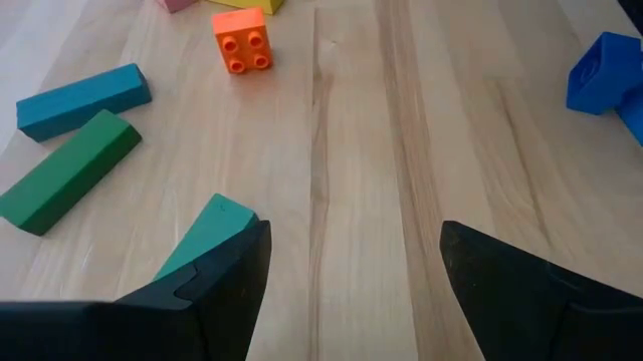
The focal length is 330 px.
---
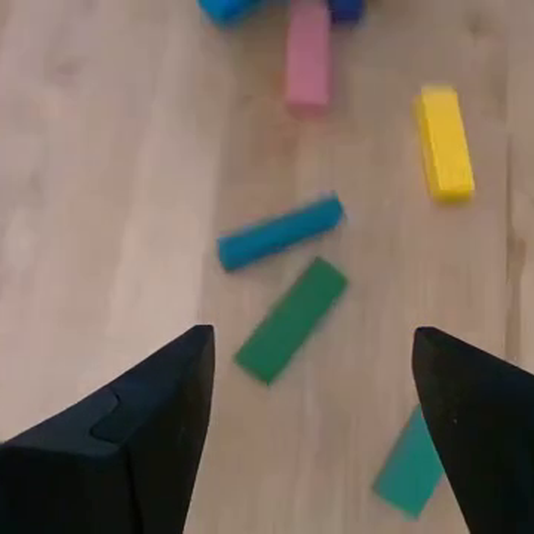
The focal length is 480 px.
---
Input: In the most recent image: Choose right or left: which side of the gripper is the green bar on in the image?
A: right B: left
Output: A
